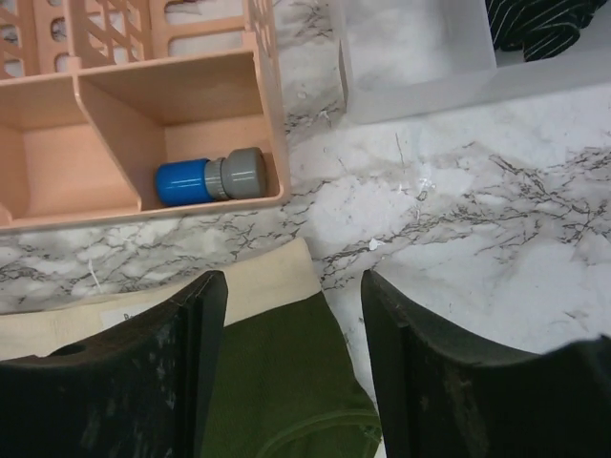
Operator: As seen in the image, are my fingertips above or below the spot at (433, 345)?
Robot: above
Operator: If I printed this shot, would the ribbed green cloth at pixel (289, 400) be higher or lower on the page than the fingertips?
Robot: lower
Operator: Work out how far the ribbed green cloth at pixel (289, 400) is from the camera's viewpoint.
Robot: ~24cm
